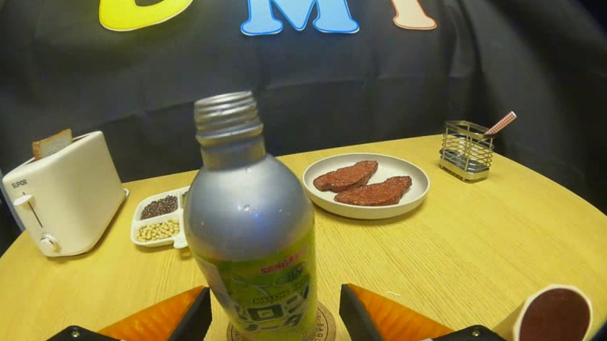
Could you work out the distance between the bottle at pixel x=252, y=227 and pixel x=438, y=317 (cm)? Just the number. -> 19.7
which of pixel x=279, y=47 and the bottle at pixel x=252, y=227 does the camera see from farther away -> pixel x=279, y=47
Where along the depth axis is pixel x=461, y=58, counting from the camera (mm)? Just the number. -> 751
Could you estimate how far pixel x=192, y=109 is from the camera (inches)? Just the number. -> 22.5
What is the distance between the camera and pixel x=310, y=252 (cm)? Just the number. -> 10.7
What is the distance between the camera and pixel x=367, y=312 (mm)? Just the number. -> 103
